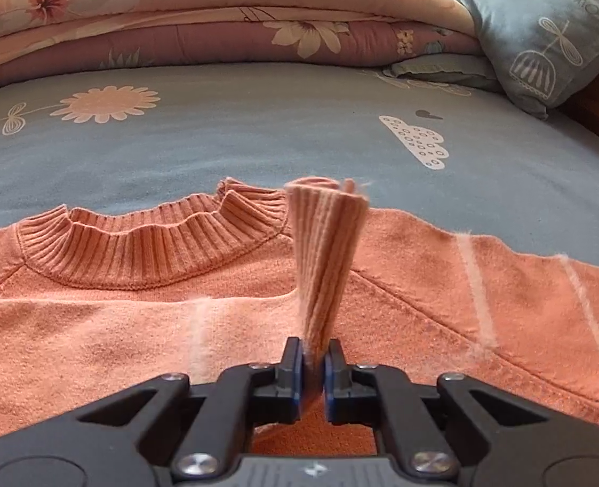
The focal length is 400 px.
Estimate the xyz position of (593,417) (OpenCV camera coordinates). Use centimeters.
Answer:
(16.5, 9.8, 16.2)

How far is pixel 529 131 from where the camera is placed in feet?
1.833

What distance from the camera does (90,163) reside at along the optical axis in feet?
1.110

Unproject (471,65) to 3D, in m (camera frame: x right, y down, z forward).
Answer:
(0.361, -0.380, 0.727)

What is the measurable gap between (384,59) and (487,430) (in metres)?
0.776

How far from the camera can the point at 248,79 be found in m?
0.573

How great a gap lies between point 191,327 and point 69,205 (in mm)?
173

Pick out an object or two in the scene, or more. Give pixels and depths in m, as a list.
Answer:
- ribbed sleeve cuff [324,246]: 0.128 m
- grey-blue patterned sheet [223,144]: 0.386 m
- grey-blue pillow [532,27]: 0.591 m

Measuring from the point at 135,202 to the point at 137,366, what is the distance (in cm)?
15.6

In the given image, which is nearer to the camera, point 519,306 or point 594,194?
point 519,306

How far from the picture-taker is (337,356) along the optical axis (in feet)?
0.397

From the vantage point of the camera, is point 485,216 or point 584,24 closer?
point 485,216

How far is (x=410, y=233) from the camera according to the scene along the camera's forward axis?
0.274m

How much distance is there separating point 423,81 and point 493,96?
0.149 meters

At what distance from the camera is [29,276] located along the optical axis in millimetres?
217

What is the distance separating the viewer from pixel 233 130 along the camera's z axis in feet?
1.365

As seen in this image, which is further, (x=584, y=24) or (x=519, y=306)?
(x=584, y=24)

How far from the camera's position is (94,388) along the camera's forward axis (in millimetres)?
168
